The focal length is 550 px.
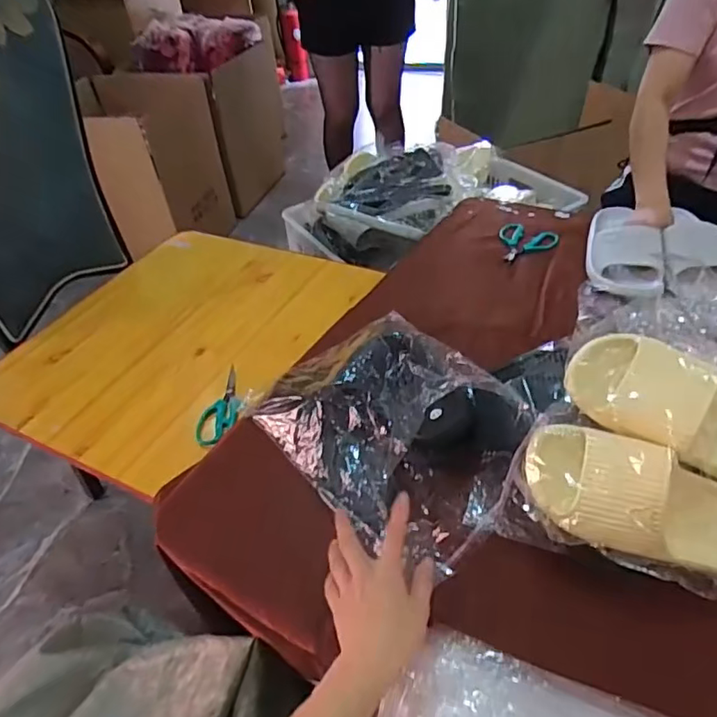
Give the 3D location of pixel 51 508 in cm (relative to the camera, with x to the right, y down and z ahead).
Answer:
(-76.9, 37.7, 138.7)

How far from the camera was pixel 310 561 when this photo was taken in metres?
0.61

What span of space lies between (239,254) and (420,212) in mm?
413

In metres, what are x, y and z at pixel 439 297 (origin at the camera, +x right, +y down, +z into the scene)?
(0.141, -0.106, 0.961)

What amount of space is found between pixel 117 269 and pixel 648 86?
116.3cm

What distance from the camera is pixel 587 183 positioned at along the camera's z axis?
152.2 cm

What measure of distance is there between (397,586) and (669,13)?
1.16 metres

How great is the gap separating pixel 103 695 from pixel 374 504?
1.600 feet

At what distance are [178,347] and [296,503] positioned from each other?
18.77 inches

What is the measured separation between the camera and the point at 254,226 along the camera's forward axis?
2.39 meters

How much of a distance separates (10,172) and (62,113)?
0.17 metres

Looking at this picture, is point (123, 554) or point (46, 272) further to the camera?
point (123, 554)

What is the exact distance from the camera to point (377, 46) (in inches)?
77.78

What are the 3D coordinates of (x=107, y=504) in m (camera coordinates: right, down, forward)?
(-0.616, 0.357, 1.356)

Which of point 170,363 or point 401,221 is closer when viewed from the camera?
point 170,363

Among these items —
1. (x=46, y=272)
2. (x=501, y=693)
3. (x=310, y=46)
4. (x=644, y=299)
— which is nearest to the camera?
(x=501, y=693)

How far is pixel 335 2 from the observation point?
1.84m

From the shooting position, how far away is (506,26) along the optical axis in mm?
2318

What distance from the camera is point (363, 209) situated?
1218 mm

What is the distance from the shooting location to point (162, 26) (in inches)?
89.65

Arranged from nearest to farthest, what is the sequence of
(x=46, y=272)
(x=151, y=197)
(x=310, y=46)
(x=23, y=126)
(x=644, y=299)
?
(x=644, y=299) < (x=23, y=126) < (x=46, y=272) < (x=151, y=197) < (x=310, y=46)

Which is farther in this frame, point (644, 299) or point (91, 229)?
point (91, 229)

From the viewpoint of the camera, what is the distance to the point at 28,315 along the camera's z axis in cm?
109.3
